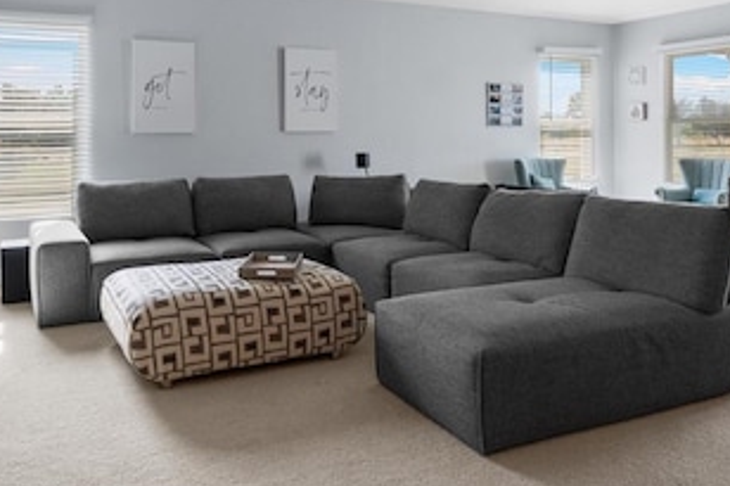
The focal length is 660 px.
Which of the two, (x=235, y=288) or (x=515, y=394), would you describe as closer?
(x=515, y=394)

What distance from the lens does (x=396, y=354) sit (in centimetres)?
305

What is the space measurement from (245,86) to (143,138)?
105 cm

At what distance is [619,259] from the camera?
3.37 meters

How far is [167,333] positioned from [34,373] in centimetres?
81

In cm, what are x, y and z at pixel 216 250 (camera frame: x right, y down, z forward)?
(-105, 3, 468)

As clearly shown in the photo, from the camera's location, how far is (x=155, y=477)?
7.96 feet

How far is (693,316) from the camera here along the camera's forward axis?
118 inches

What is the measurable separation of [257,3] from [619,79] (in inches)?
189

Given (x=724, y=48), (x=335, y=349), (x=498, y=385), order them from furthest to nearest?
(x=724, y=48) > (x=335, y=349) > (x=498, y=385)

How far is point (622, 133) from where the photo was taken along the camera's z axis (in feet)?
27.2

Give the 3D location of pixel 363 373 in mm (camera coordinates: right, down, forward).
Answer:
(-12, 626, 3431)

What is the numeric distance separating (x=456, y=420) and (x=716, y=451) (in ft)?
3.12

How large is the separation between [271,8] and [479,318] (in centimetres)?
436

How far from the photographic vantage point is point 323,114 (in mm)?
6419

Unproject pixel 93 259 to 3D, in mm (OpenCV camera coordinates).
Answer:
(-1752, 89, 4268)

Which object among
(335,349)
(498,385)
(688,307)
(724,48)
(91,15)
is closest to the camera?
(498,385)

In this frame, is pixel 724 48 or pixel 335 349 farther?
pixel 724 48

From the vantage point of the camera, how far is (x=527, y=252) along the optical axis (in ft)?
13.0

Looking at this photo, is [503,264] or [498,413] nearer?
[498,413]

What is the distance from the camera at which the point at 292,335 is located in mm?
3480

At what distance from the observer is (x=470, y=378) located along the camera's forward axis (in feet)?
8.40

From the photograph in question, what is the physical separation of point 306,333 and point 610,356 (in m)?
1.48
